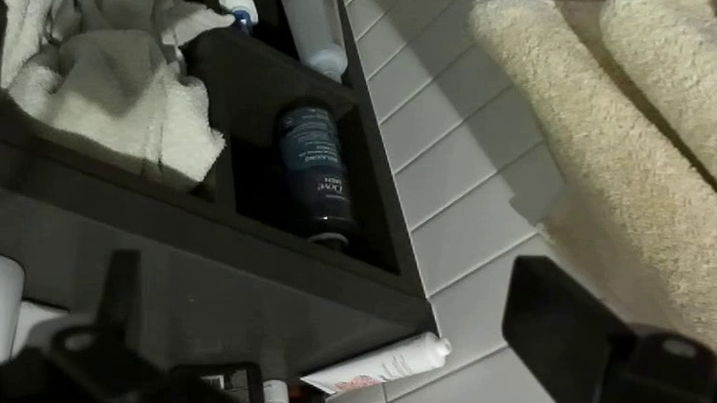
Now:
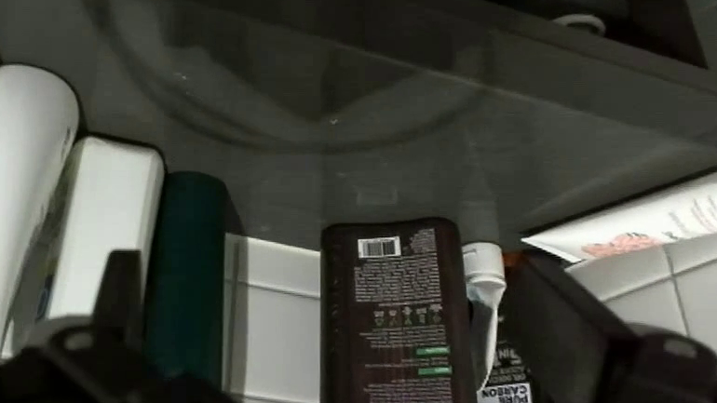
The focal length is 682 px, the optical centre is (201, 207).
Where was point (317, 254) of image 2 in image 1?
hidden
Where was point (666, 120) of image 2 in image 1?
[377, 309]
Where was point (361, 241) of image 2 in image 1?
hidden
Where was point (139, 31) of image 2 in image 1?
[85, 243]
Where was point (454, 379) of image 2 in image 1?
out of view
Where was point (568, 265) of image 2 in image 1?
[327, 396]
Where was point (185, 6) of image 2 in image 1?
[118, 234]
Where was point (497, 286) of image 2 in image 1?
out of view
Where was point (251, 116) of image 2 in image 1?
[141, 294]
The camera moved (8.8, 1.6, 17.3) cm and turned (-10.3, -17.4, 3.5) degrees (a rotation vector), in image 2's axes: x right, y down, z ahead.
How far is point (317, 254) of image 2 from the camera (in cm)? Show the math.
Match in image 1: hidden, so can't triangulate
Depth by eye ≈ 47.1 cm
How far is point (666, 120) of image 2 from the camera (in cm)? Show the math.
Match in image 1: (377, 309)
Lens distortion: small
Without the rotation = (377, 309) rotated by (10.3, 17.4, -3.5) degrees = (625, 171)
Parallax in y = 171 - 120 = 51 px
Pixels from centre = 171 - 207 = -36 px
Depth = (focal length · move down - pixels from centre · move ahead) / parallax = (682 · 1.6 - (-36) · 17.3) / 51 = (1091.2 - (-622.8)) / 51 = 1714 / 51 = 33.6 cm
